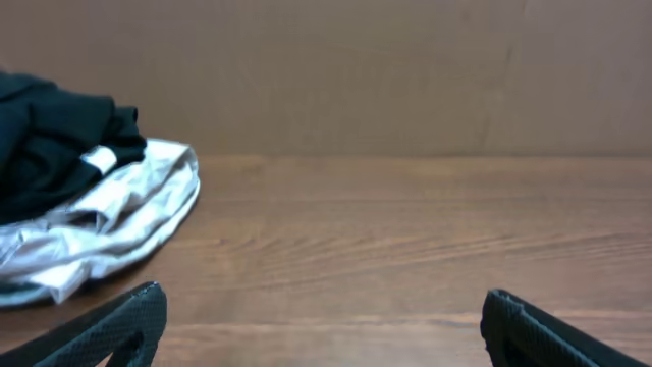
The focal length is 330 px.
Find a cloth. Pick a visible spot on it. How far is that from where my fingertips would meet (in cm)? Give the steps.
Where the fingertips would meet: pixel (323, 301), depth ≈ 9.5 cm
Cloth: pixel (100, 232), depth ≈ 30.9 cm
Forward = object depth - fingertip depth = 30.9 - 9.5 = 21.4 cm
Right of the fingertips ≈ -21.3 cm
Down from the fingertips ≈ 1.2 cm
Straight-line distance = √(forward² + right² + down²) = √(21.4² + (-21.3)² + 1.2²) = 30.2 cm
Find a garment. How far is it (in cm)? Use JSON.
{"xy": [57, 122], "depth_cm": 30.3}
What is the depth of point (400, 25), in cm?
52.1
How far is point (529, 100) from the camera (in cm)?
61.5
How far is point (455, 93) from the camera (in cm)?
59.1
